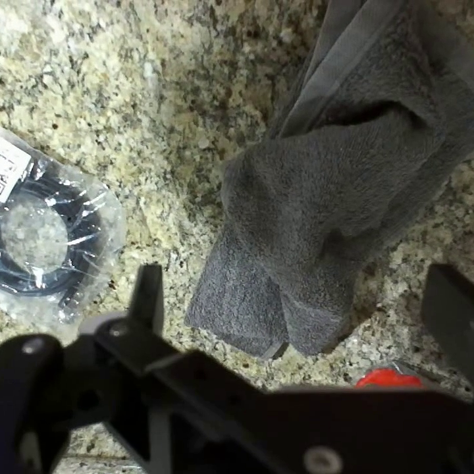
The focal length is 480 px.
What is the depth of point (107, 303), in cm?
48.5
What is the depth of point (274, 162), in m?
0.34
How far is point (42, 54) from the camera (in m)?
0.40
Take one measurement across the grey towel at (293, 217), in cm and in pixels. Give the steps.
Physical size ≈ 31.5 cm
Edges: (202, 327), (453, 29)
Size in the image = √((453 - 202)² + (327 - 29)²) = 390 px
